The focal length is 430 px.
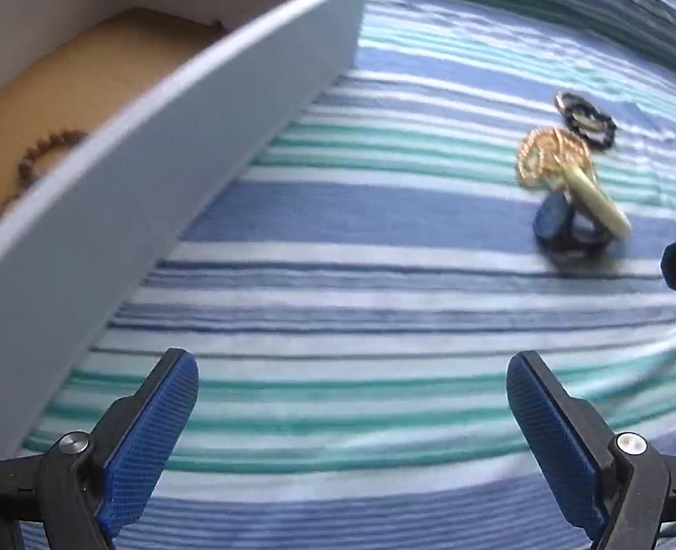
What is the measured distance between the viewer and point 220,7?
36.6cm

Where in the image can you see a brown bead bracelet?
[36,154]

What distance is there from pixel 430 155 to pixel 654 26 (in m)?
0.671

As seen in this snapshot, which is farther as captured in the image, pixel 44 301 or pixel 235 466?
pixel 235 466

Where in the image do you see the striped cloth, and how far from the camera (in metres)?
(354, 266), 0.259 metres

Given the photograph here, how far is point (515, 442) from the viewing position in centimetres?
21.1

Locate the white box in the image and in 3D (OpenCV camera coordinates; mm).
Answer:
(92,210), at (-108, -26, 164)

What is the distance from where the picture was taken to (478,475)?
200mm

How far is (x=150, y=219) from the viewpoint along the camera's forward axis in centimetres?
21.1

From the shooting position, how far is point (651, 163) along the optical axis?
37.7 centimetres

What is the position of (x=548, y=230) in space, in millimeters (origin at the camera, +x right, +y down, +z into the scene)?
(150, -30, 278)

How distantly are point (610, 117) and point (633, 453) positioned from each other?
0.455 meters

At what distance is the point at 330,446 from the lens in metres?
0.202

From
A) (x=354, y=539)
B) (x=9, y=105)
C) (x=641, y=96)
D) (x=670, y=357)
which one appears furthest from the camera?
(x=641, y=96)

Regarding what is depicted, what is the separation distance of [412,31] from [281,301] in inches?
14.96

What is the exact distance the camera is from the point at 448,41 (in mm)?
437

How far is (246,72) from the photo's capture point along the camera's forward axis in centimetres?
22.2

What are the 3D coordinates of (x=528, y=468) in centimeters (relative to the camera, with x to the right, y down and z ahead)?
(10.4, 11.0, 20.4)

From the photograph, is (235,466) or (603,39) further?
(603,39)

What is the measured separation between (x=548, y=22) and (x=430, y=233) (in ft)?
1.771
